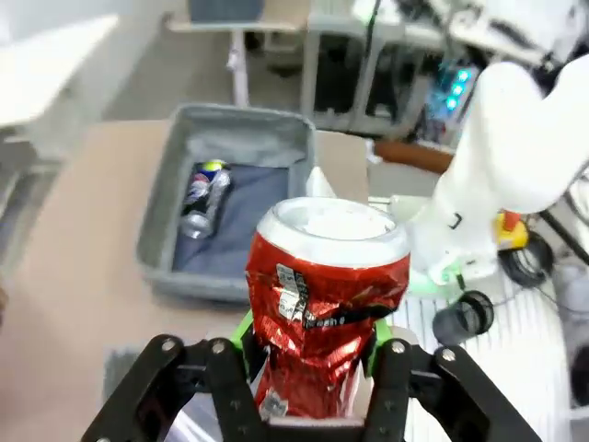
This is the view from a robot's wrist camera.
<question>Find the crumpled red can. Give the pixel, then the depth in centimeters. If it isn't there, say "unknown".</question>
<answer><324, 305>, 10.3 centimeters</answer>
